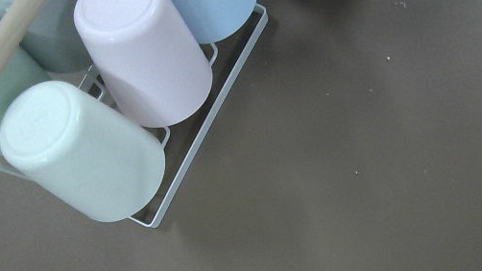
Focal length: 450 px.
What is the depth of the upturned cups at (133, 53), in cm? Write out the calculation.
True span ≈ 6.4 cm
Edge pixels: (100, 73), (185, 22)
Span in the image = √((185 − 100)² + (73 − 22)²) = 99 px
Distance from the camera = focal length × true span / span in the image = 450 × 6.4 / 99 = 29.1 cm
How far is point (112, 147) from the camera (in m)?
0.279
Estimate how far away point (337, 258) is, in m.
0.384
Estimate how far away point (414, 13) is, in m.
0.416
